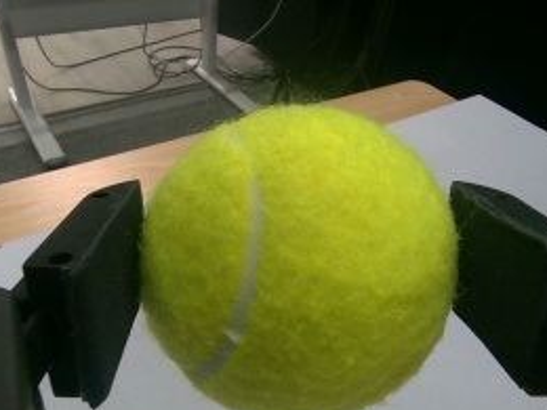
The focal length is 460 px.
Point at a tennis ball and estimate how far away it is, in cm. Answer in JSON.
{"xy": [299, 234], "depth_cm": 8.1}
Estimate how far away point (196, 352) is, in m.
0.092
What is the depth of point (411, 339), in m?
0.088
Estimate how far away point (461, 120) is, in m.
0.551
